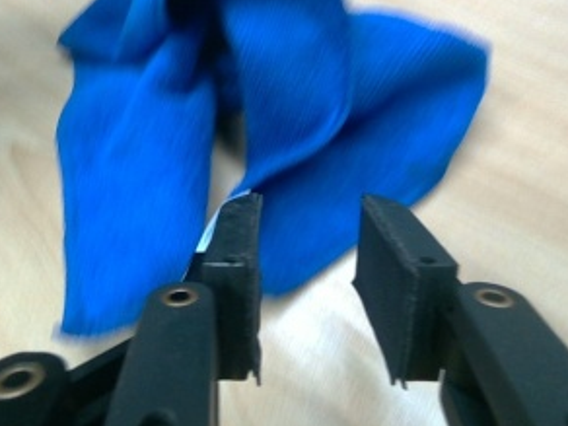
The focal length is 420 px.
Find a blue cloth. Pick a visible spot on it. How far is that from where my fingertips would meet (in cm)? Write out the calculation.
Where the fingertips would meet: at (306, 226), depth ~ 11.2 cm
Blue cloth: at (195, 43), depth ~ 18.7 cm
Forward = object depth - fingertip depth = 18.7 - 11.2 = 7.5 cm
Right of the fingertips ~ -4.3 cm
Down from the fingertips ~ -7.6 cm
Total distance = sqrt(forward**2 + right**2 + down**2) = sqrt(7.5**2 + (-4.3)**2 + (-7.6)**2) = 11.5 cm
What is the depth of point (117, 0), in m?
0.215
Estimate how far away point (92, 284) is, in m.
0.147
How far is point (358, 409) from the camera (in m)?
0.124
